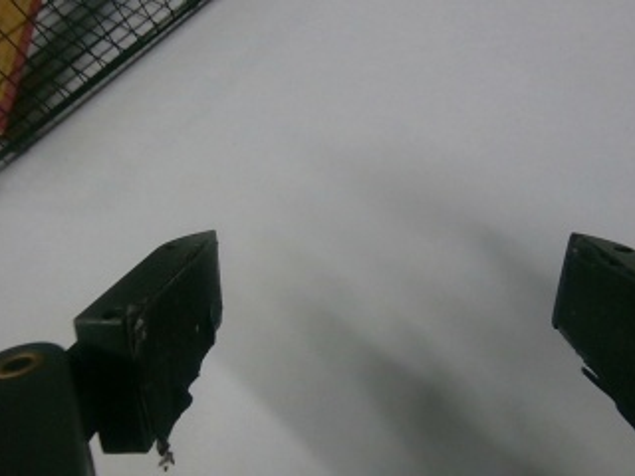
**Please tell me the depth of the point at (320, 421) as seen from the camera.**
14.2 centimetres

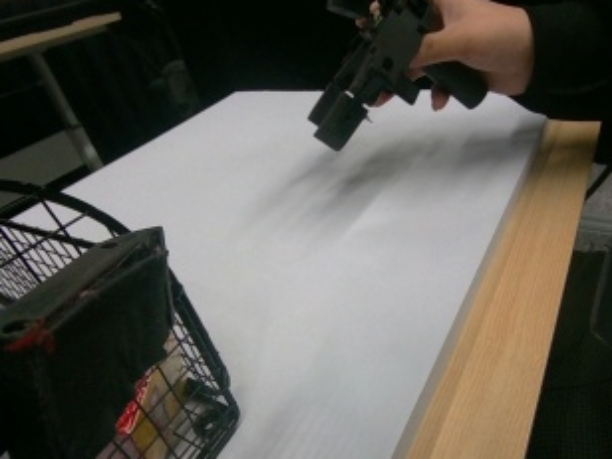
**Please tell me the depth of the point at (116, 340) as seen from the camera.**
7.5 centimetres

